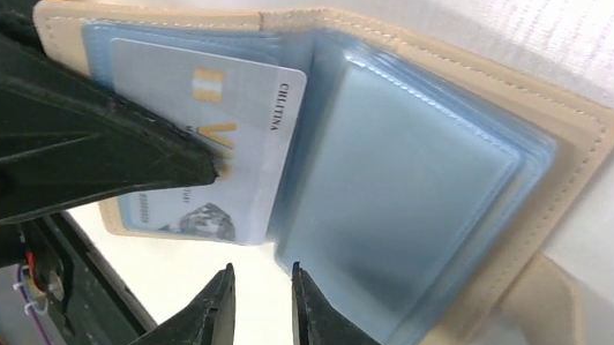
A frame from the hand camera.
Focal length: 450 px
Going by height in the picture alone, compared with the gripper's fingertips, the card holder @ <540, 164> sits higher.
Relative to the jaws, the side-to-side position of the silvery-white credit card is 0.006 m left.
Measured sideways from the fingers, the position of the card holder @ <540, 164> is 0.072 m right.
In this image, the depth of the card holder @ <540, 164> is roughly 0.115 m.
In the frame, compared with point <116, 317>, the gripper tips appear higher.
